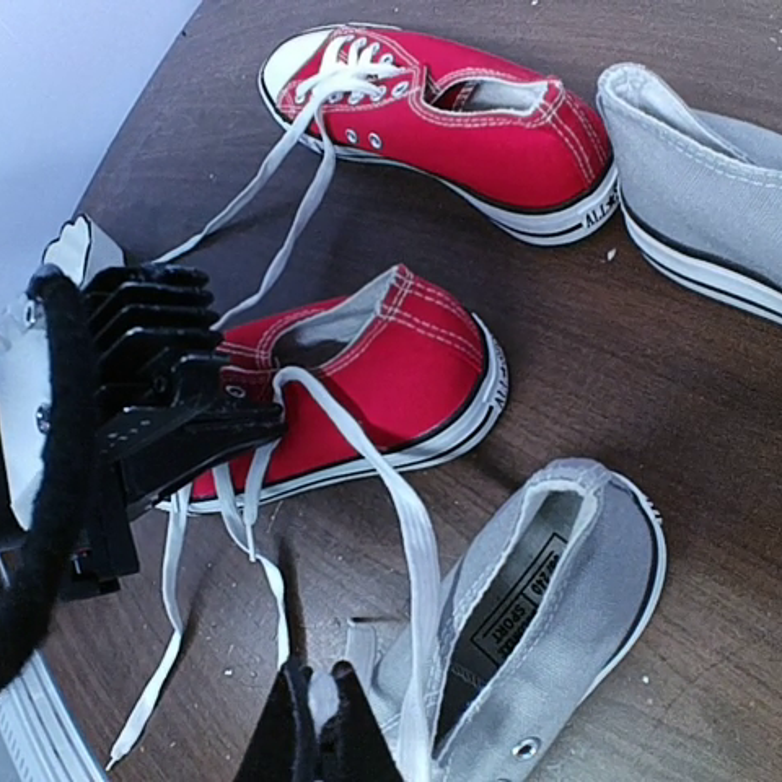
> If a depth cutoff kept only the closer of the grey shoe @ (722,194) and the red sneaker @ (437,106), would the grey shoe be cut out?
no
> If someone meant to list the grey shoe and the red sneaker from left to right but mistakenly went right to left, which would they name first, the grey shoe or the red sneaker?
the grey shoe
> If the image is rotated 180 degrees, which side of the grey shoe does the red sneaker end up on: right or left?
right
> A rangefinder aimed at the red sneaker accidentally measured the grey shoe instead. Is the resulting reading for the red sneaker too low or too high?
too low
